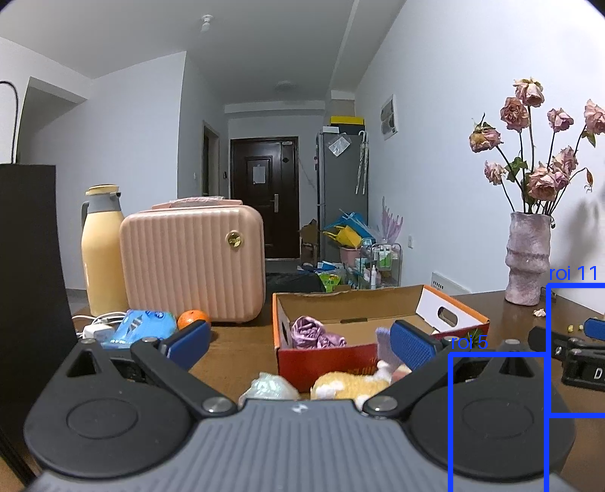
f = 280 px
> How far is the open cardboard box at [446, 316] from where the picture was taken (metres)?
0.48
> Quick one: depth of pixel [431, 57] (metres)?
1.28
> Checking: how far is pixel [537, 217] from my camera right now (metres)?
0.51
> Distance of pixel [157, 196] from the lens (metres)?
2.55
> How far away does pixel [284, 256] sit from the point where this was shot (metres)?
4.97
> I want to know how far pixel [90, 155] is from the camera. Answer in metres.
2.40
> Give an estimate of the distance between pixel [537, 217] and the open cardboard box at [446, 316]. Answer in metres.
0.37
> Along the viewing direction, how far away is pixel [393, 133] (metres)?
2.14
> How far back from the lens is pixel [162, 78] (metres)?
2.32
